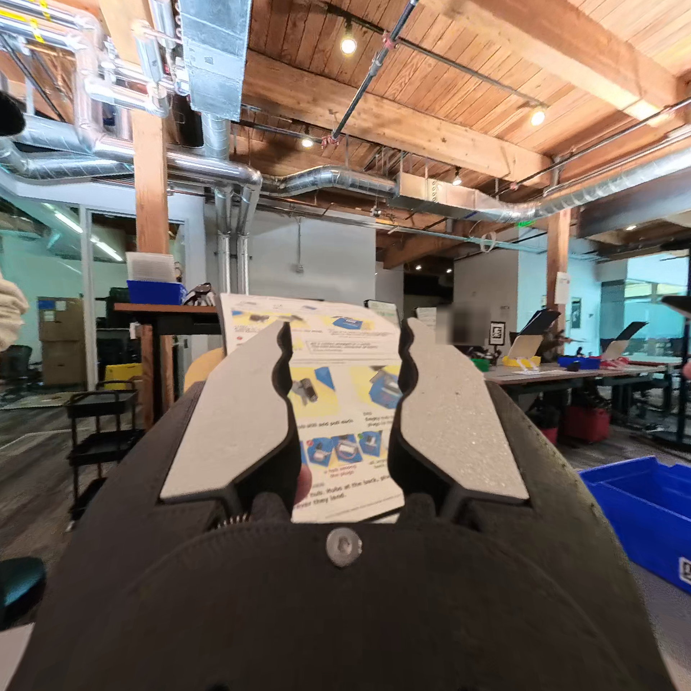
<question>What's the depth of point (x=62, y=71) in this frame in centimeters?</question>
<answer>242 cm</answer>
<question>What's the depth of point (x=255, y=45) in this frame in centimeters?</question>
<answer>241 cm</answer>
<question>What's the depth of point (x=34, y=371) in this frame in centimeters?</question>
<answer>471 cm</answer>
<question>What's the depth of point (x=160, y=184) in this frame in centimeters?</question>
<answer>217 cm</answer>
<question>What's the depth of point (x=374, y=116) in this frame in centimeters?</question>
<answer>291 cm</answer>
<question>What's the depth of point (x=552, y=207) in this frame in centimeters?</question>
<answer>375 cm</answer>
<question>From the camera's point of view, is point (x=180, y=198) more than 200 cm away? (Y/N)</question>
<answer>Y</answer>
